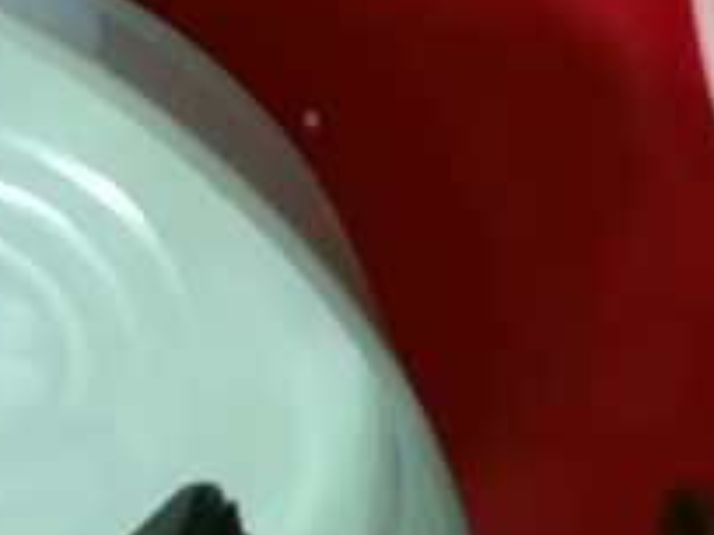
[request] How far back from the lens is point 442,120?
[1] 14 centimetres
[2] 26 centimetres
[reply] [1] 14 centimetres
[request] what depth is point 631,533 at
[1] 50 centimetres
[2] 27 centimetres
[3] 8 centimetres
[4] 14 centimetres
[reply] [4] 14 centimetres
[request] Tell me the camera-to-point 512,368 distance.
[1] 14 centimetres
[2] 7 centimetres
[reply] [1] 14 centimetres
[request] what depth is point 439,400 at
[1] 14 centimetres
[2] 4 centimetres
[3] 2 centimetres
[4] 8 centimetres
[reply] [1] 14 centimetres
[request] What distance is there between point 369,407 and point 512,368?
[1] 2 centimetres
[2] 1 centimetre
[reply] [1] 2 centimetres
